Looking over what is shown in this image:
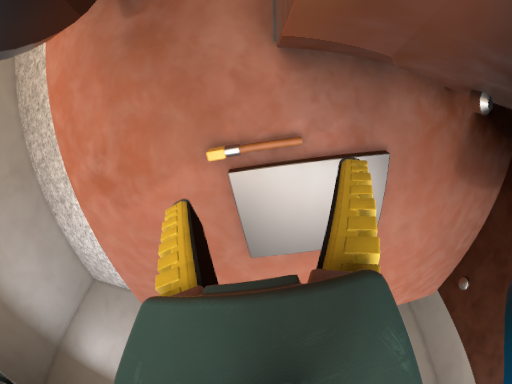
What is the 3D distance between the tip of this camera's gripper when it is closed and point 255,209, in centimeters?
13.6

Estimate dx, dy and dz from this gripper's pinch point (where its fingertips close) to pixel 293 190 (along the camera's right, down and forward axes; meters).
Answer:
(0.043, -0.005, 0.117)

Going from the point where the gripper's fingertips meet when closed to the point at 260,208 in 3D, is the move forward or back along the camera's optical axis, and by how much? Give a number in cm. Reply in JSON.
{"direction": "forward", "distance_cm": 13.3}

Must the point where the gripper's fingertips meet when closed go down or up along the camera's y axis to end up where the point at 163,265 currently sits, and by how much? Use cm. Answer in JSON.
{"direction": "down", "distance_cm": 3.1}

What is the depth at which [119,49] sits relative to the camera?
173 millimetres

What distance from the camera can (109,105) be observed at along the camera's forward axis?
0.697ft

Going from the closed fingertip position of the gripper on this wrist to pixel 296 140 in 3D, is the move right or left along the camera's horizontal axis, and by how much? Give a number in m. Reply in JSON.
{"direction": "right", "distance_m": 0.041}

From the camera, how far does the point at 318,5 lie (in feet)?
0.211

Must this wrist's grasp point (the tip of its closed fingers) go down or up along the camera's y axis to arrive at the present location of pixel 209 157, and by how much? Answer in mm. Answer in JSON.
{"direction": "up", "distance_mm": 45}

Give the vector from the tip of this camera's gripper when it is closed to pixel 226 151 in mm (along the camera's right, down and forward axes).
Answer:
(-41, -51, 92)

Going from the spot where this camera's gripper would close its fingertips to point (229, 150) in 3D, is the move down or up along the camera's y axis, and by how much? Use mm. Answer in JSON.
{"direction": "up", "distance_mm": 52}

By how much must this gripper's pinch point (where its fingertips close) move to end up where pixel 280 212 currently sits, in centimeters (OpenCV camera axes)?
(2.8, 2.5, 13.5)

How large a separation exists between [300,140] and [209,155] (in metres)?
0.109

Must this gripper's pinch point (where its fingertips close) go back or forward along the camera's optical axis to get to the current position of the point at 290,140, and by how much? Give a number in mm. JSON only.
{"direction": "forward", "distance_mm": 85}

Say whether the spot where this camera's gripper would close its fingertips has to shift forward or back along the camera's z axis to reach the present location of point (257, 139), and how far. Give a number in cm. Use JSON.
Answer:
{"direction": "forward", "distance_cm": 9.9}

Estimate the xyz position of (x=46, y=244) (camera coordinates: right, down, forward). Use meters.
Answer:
(-2.298, 0.576, 1.270)

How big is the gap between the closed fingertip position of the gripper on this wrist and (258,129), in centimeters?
12.1

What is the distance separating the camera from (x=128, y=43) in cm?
17.0
